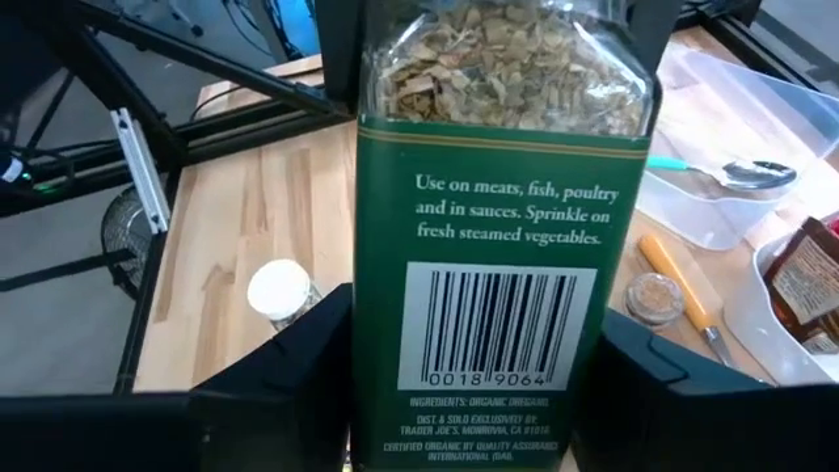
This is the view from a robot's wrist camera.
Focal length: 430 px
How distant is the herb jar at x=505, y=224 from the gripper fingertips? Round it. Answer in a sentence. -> It measures 2 in.
